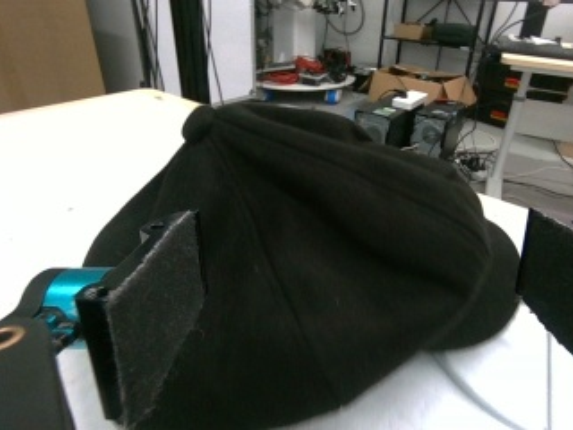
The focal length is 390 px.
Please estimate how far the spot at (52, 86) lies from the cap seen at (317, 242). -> Approximately 2000mm.
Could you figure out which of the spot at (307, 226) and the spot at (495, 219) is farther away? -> The spot at (495, 219).
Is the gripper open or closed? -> Open
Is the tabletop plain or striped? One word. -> Plain
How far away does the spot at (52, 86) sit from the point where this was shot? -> Approximately 1782mm.
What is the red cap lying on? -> The cap is black, and it's on a white table.
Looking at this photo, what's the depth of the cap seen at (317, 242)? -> Approximately 164mm.
